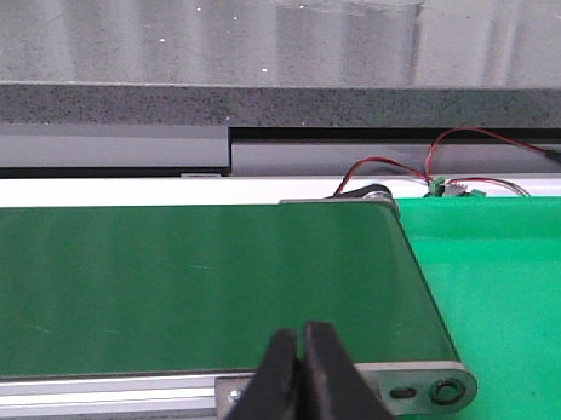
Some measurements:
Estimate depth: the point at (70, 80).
~48.3 cm
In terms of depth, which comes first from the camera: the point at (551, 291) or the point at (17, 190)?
the point at (551, 291)
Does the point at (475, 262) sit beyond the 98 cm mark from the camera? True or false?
false
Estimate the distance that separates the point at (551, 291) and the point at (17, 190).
~42.2 cm
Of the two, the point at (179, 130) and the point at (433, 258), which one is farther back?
the point at (179, 130)
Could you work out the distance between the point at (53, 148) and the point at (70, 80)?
~6.9 cm
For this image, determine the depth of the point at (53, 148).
~52.1 cm
